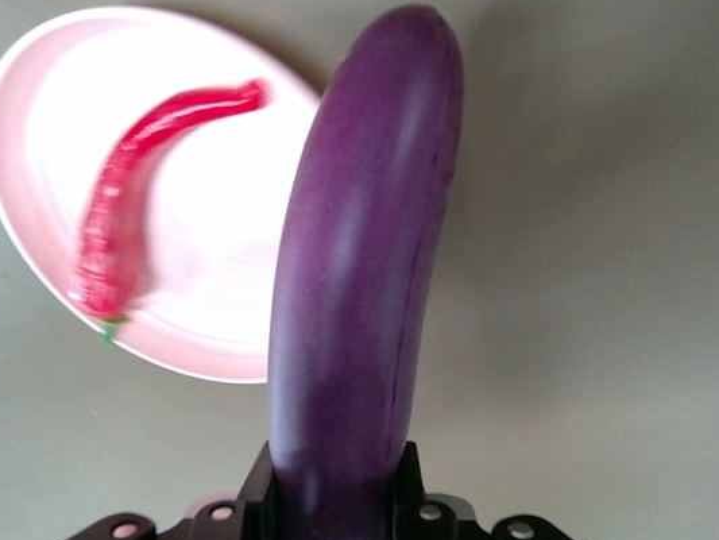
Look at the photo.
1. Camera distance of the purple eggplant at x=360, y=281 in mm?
115
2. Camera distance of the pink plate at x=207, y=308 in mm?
299
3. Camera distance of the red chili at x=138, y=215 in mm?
271
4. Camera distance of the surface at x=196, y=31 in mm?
198
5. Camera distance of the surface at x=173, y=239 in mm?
277
